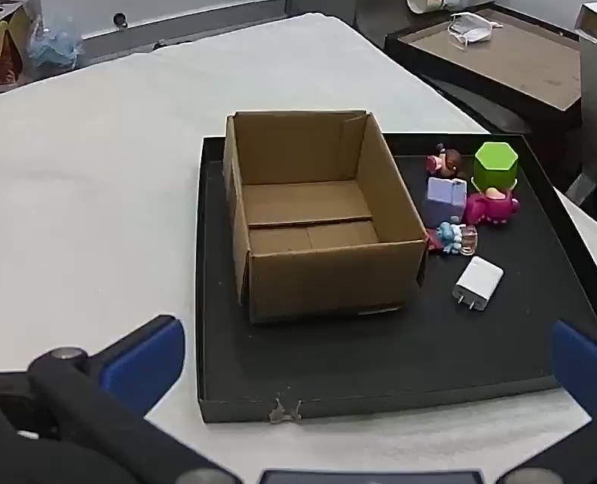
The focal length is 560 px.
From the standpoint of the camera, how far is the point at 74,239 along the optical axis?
579 mm

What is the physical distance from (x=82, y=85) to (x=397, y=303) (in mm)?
573

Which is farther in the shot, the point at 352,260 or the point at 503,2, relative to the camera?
the point at 503,2

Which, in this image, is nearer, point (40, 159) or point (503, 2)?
point (40, 159)

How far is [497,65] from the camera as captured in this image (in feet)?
3.152

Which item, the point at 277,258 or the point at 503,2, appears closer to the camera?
the point at 277,258

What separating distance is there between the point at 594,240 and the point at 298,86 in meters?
0.471

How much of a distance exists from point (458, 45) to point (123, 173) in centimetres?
69.7

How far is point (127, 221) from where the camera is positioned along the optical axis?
60.3 cm

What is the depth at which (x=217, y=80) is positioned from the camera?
81.6 centimetres

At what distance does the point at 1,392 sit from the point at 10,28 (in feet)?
5.730

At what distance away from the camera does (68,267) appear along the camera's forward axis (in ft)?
1.810

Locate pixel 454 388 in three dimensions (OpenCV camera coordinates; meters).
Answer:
(0.126, 0.124, 0.445)

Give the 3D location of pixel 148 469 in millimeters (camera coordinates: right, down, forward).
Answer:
(-20, 29, 67)

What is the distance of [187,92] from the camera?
78.4cm

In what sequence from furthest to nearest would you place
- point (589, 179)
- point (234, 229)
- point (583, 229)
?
point (589, 179), point (583, 229), point (234, 229)

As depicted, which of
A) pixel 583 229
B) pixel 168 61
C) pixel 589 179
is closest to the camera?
pixel 583 229

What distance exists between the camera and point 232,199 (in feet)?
1.745

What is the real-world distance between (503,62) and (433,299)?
63.6 centimetres

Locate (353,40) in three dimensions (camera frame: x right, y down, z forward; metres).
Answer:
(0.090, -0.347, 0.928)

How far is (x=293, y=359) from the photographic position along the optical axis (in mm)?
494

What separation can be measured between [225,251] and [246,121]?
137 millimetres

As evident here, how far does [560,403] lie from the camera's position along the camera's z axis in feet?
1.533
